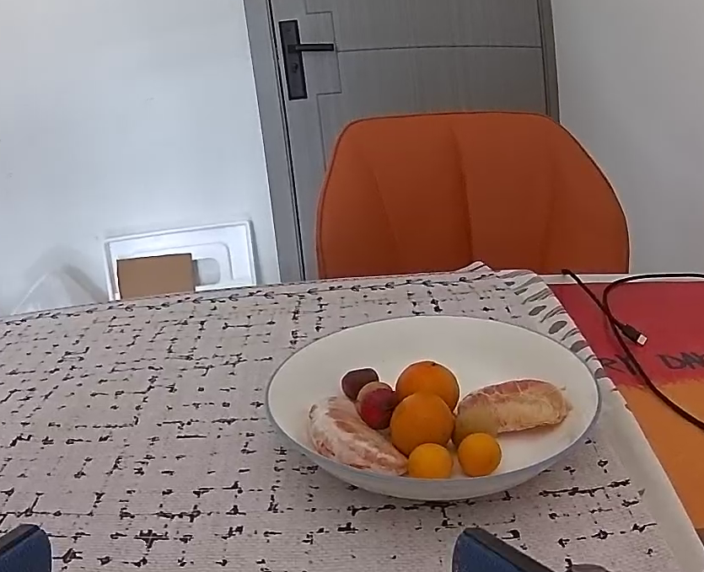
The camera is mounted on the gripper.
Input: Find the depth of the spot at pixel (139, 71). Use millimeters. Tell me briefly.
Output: In camera coordinates, the spot at pixel (139, 71) has a depth of 1747 mm.
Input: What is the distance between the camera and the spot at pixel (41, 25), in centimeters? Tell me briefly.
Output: The camera sees the spot at pixel (41, 25) at a depth of 167.4 cm.
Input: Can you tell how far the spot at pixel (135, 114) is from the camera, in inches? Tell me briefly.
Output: The spot at pixel (135, 114) lies at roughly 70.4 in from the camera.
